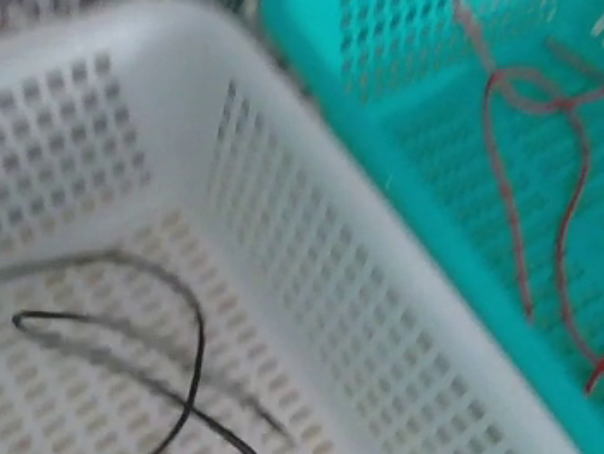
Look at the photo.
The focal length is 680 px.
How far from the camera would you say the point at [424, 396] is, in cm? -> 26.0
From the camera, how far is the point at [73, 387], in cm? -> 31.8
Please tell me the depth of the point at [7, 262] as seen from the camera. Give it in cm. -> 34.0
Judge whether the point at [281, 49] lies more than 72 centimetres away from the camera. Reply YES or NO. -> NO
